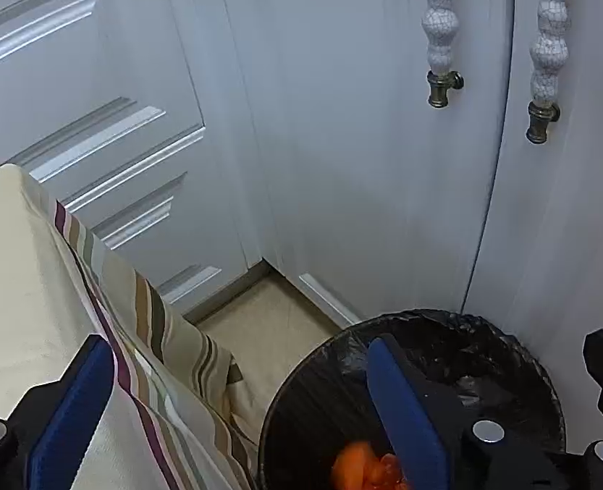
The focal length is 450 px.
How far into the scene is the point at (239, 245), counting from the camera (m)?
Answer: 0.783m
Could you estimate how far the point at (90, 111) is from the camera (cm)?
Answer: 47.7cm
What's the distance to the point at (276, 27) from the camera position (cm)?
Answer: 41.0cm
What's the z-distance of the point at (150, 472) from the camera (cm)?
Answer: 15.6cm
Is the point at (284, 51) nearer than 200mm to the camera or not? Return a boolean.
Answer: False
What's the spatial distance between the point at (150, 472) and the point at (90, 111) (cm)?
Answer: 45.3cm
